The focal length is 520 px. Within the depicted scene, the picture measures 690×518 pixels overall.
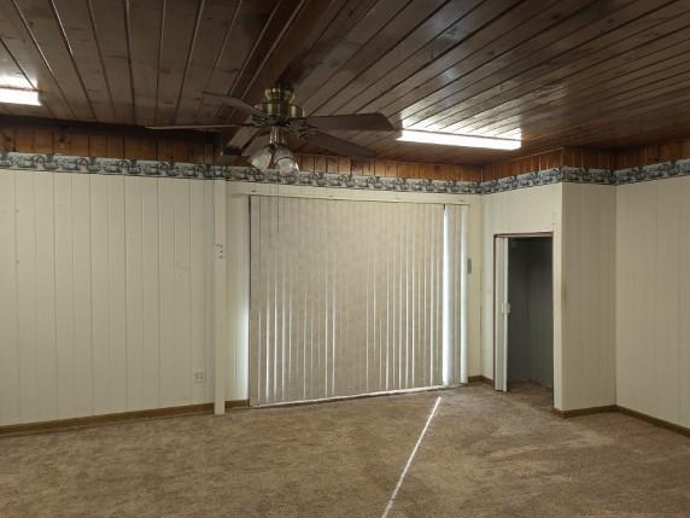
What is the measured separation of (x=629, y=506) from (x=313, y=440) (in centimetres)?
224

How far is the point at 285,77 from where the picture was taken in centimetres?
253

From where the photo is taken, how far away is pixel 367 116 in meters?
2.47

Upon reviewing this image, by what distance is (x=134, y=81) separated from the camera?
3129 millimetres

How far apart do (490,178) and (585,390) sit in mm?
2462

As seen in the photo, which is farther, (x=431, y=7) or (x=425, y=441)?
(x=425, y=441)

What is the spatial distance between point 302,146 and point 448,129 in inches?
55.7

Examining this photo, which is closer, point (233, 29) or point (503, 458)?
point (233, 29)

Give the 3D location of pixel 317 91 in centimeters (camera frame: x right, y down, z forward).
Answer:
(-16, -102, 316)

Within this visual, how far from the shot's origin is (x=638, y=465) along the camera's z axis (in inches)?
142

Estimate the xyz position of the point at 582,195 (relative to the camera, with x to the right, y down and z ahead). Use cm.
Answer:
(223, -60, 481)

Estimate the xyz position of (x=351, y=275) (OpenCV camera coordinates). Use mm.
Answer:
(70, 173, 5292)

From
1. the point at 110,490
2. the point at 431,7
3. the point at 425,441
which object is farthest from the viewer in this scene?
the point at 425,441

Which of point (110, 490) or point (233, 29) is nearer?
point (233, 29)

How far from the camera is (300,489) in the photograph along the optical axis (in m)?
3.27

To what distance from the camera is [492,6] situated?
2051mm

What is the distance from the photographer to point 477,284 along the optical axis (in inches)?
232

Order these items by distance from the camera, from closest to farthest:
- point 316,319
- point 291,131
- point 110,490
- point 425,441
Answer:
point 291,131
point 110,490
point 425,441
point 316,319

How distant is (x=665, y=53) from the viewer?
250cm

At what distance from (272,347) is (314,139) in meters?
2.59

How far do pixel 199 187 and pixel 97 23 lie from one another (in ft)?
8.21

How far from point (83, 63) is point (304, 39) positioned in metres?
1.49

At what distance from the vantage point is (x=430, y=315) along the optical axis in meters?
5.62
